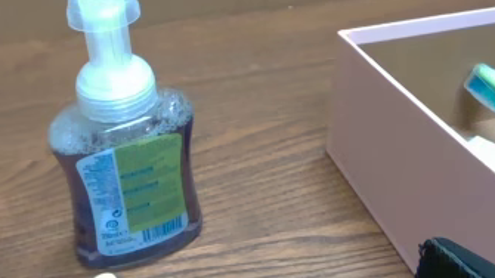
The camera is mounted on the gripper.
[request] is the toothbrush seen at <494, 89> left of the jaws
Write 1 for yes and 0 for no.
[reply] 0
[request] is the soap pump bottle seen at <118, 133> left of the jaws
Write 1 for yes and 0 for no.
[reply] 1
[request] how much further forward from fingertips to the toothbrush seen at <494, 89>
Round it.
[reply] Approx. 24 cm.
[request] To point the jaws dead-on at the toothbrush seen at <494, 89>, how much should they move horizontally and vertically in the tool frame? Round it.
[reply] 23 cm to the right, 8 cm down.
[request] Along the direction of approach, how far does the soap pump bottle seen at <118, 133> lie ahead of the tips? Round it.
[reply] Approx. 14 cm.
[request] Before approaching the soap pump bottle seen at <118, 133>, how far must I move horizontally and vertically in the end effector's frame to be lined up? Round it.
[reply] 3 cm to the left, 6 cm down.
